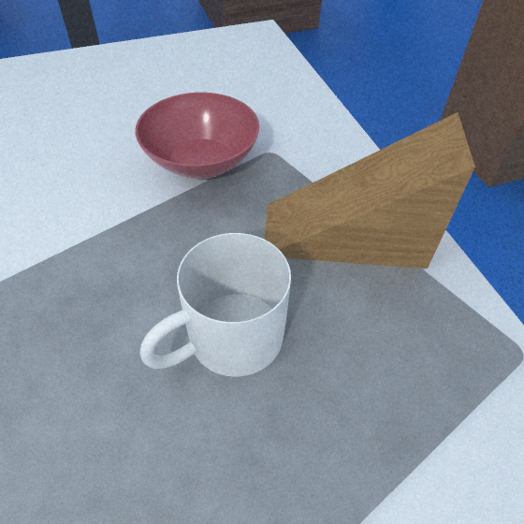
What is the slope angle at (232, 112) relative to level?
61°.
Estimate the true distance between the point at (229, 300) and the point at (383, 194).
6.5 in.
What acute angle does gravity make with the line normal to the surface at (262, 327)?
90°.
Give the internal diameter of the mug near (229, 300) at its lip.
3.2 in.
